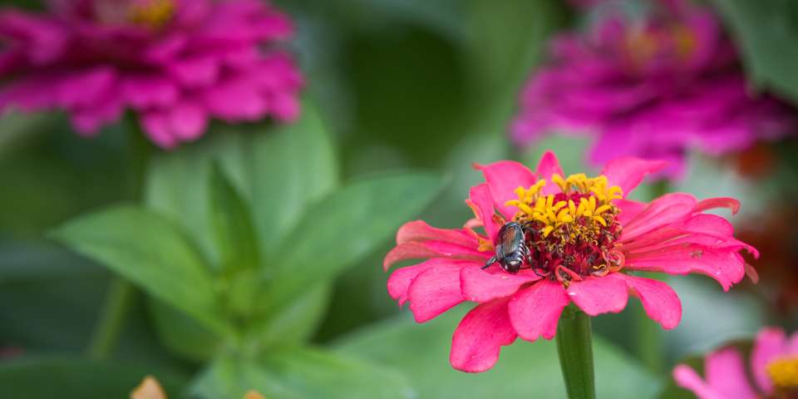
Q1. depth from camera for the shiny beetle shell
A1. 0.257 m

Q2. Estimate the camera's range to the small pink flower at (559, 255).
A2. 0.275 m

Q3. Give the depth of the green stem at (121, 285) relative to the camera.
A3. 0.391 m

